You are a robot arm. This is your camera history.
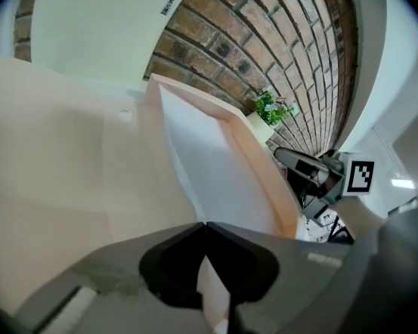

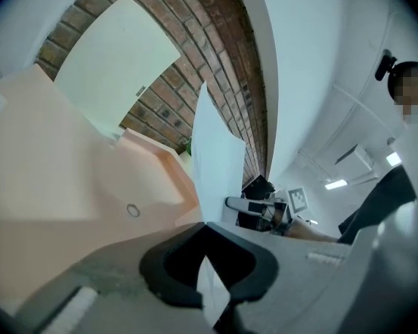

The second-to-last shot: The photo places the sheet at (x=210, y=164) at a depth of 151 mm.
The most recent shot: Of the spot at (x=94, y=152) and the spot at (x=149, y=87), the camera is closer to the spot at (x=94, y=152).
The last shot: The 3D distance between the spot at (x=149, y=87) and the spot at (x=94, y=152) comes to 285 mm.
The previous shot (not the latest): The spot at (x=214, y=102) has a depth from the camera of 198 mm.
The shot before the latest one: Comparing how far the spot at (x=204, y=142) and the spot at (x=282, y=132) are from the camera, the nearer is the spot at (x=204, y=142).
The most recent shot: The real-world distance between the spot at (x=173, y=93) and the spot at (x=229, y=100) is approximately 316 mm.
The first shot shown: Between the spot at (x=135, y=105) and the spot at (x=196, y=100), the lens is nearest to the spot at (x=135, y=105).
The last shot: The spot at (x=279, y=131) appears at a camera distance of 897 mm.
